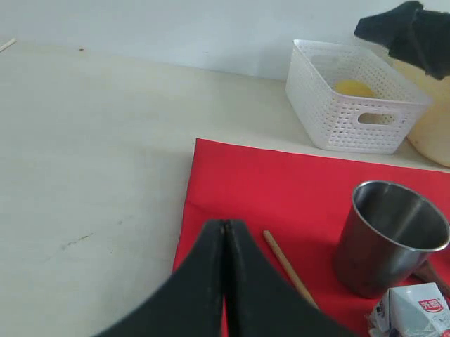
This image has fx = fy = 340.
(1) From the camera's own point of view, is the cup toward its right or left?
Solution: right
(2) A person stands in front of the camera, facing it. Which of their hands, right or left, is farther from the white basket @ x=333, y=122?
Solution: right
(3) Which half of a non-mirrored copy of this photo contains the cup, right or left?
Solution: right
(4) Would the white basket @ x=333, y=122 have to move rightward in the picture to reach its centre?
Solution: no
